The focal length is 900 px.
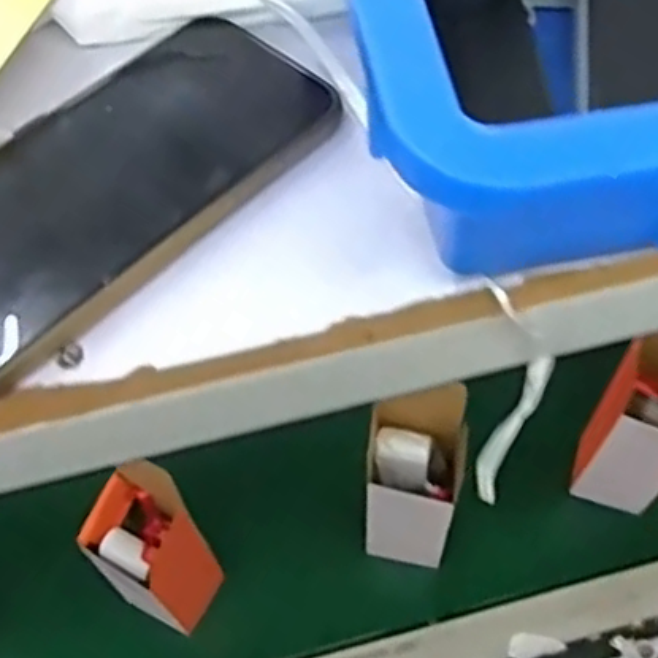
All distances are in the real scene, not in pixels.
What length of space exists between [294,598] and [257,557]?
0.175 feet

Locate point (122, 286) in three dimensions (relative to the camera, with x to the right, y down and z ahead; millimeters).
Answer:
(-63, -13, 277)

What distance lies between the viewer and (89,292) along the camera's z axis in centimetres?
27.4

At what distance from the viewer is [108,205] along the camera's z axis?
0.962 feet

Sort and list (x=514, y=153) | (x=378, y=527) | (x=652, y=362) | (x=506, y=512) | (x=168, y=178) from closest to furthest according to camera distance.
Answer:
(x=514, y=153) → (x=168, y=178) → (x=652, y=362) → (x=378, y=527) → (x=506, y=512)

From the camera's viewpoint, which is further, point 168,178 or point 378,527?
point 378,527

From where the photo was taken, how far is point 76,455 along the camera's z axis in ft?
1.011

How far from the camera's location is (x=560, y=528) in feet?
2.760

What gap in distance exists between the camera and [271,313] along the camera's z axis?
0.916 ft

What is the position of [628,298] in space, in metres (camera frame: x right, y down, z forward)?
(0.104, -0.011, 0.306)

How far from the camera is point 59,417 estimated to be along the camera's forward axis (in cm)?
27.9

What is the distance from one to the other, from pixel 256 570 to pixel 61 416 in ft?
1.889

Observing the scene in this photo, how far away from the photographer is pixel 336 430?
0.774 meters

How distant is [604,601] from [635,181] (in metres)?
0.644

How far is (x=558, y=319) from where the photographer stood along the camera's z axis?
0.301 m

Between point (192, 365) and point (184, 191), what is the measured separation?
0.060 meters

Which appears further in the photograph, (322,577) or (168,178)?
(322,577)

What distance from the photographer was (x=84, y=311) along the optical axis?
272mm

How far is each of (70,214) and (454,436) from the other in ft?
1.339

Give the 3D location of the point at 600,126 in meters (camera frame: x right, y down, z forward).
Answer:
(0.061, -0.046, 0.198)

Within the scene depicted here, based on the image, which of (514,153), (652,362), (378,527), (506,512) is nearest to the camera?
(514,153)

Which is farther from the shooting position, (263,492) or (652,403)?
(263,492)
